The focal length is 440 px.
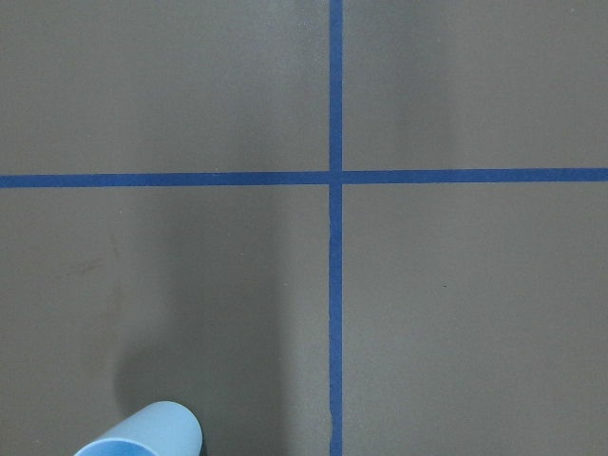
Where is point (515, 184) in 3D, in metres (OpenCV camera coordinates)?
(0.159, -0.031, 0.329)

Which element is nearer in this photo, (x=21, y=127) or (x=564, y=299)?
(x=564, y=299)

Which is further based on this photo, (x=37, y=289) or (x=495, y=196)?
(x=37, y=289)

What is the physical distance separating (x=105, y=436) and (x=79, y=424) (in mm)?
109

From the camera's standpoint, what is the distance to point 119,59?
0.345 meters

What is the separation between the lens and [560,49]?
0.325 metres

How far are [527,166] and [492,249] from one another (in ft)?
0.220

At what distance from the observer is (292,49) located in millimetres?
337

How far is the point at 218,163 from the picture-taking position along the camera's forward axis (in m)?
0.342

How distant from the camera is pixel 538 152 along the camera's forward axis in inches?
12.90

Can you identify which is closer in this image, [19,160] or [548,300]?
[548,300]

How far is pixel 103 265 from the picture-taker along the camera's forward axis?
34.9 cm

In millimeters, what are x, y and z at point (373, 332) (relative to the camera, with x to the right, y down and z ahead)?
(54, 81, 338)

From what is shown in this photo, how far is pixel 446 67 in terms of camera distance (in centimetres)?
33.0

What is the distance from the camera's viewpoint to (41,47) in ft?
1.143

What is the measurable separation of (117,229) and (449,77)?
0.283 m

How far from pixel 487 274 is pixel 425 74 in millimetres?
158

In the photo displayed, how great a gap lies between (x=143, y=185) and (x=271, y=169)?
101mm

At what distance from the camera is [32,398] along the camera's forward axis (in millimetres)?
354

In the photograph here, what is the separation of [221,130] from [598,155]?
0.933 ft

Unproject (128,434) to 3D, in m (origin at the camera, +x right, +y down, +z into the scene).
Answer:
(-0.108, 0.128, 0.269)
